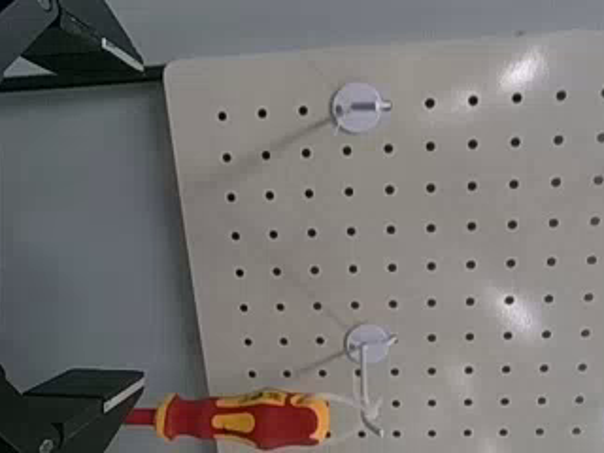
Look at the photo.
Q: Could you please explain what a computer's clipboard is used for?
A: It temporarily holds copied or cut data so that it can be pasted elsewhere.
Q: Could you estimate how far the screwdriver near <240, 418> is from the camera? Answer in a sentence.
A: I'd say 0.232 meters.
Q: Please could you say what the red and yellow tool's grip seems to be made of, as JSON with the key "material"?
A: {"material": "plastic"}
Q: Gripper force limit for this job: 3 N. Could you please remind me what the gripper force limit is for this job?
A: 3 N
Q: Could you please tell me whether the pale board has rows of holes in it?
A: Yes, the pale board has rows of small dark holes.
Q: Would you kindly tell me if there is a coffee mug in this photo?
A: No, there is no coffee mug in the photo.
